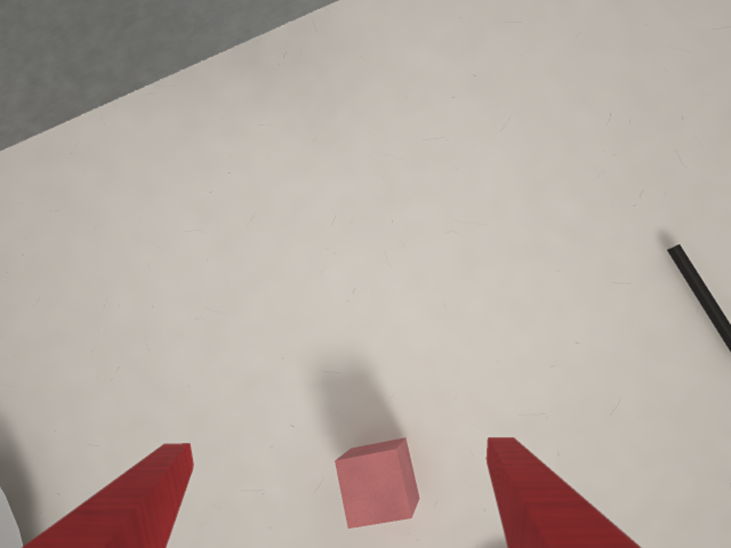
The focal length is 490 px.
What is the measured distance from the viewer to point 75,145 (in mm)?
346

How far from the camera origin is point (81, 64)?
1336mm

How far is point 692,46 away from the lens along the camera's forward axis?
0.262 meters

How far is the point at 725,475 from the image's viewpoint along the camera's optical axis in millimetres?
231

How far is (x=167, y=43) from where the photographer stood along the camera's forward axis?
50.44 inches

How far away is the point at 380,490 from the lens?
235mm

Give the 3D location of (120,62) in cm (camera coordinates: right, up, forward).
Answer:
(-65.3, 56.5, 130.7)

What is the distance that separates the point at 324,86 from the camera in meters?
0.309

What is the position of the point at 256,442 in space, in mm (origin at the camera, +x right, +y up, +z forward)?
(-63, -98, 285)

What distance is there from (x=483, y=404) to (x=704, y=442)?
0.103 m

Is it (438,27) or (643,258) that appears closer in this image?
(643,258)

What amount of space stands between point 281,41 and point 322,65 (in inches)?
1.39

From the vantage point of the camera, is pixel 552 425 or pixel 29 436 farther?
pixel 29 436

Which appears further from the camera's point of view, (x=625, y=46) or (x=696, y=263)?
(x=625, y=46)

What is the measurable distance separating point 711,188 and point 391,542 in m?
0.247

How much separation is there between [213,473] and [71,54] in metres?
1.472

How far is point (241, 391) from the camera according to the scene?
29.1 cm
